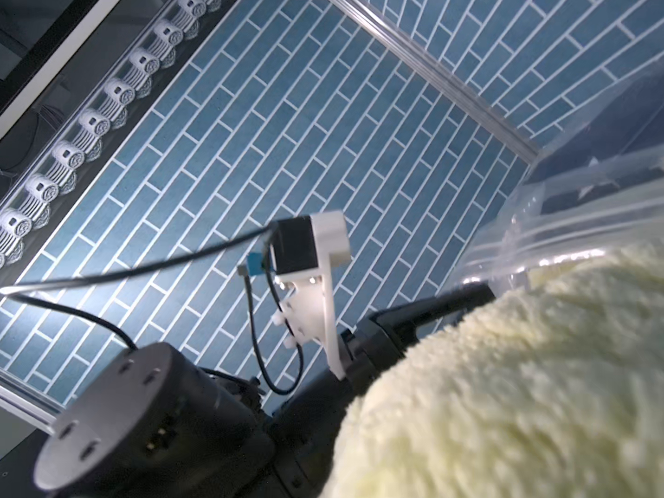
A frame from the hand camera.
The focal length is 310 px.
Q1. Depth of the surface at 193,329 minus depth of the surface at 144,407? (Unit: cm)
A1. Roughly 59.2 centimetres.

Q2. Depth of the surface at 182,275 minus depth of the surface at 557,46? (Unit: cm)
A2. Roughly 20.1 centimetres.

Q3. What distance separates the surface at 450,61 from the camera? (Unit: cm)
A3. Roughly 70.6 centimetres.

